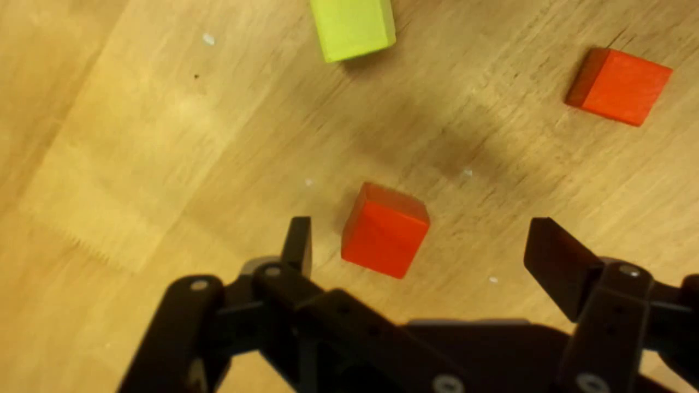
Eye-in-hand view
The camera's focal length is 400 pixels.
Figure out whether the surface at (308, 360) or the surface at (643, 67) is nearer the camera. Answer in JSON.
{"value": "surface at (308, 360)"}
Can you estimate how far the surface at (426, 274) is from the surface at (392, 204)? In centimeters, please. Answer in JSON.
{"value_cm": 6.4}
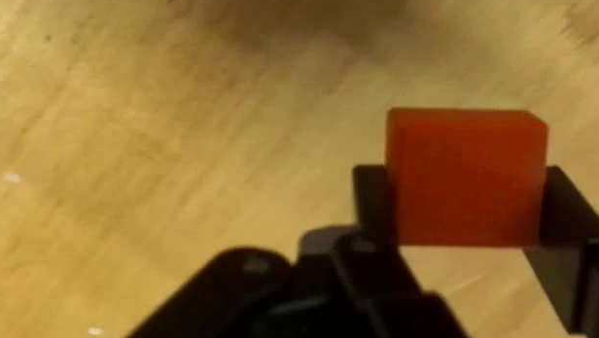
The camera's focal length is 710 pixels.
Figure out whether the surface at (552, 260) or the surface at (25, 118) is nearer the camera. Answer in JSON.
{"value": "surface at (552, 260)"}
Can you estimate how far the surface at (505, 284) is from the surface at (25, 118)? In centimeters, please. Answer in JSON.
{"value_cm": 20.3}
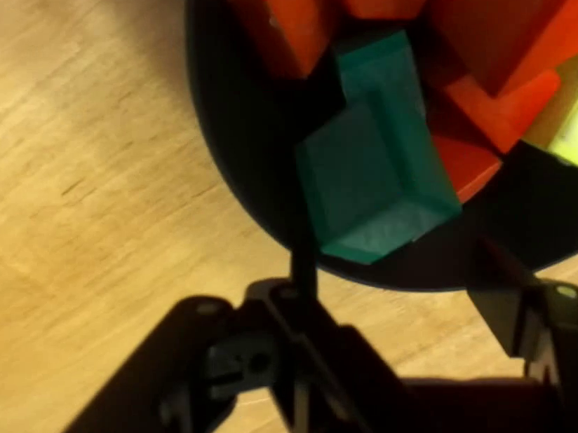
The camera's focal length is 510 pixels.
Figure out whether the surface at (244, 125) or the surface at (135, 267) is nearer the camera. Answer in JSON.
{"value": "surface at (244, 125)"}
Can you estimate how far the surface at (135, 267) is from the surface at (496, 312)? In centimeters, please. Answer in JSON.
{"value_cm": 16.5}
